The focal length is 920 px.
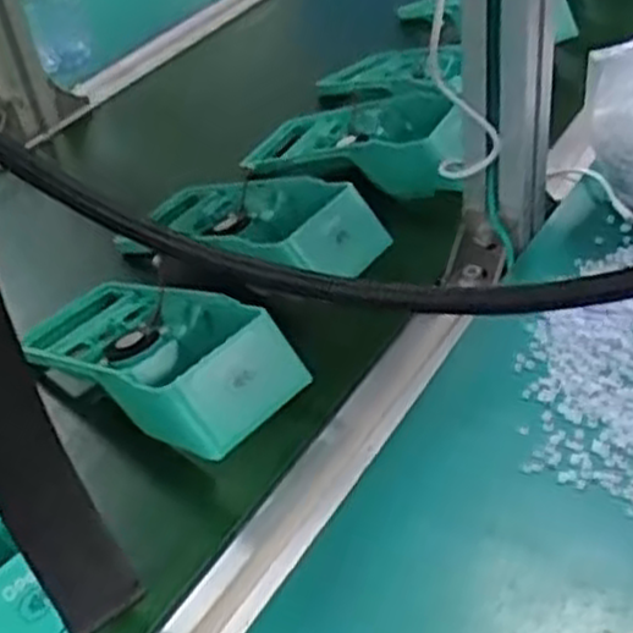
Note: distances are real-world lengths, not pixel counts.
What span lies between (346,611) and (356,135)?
42.9 centimetres

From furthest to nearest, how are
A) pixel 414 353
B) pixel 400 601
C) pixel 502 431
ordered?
pixel 414 353
pixel 502 431
pixel 400 601

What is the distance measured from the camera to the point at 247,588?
0.420 meters

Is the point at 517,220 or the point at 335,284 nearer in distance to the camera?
the point at 335,284

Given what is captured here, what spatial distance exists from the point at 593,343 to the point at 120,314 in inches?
11.44

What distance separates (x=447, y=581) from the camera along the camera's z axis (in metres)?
0.404

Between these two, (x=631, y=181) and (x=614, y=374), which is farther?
(x=631, y=181)

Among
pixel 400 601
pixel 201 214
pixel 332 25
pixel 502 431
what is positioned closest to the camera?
pixel 400 601

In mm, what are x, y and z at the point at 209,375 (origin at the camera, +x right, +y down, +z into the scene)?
(-55, 31, 475)

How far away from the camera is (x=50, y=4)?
0.888m

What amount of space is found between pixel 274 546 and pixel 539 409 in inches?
6.34

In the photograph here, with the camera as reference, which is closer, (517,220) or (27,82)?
(517,220)

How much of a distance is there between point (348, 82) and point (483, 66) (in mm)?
265

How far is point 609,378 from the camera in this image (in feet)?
1.628

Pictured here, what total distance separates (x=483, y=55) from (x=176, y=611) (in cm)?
33.8

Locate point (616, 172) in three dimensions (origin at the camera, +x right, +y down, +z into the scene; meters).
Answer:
(0.197, -0.094, 0.595)

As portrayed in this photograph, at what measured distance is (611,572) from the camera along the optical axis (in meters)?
0.404

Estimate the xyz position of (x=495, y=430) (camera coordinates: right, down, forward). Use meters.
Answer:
(0.095, 0.060, 0.477)

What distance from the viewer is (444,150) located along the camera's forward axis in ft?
2.050

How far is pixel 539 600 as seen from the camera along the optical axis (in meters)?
0.397

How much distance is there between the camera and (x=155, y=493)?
493 mm

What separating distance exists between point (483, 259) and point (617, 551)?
0.234 metres

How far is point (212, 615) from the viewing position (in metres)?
0.416
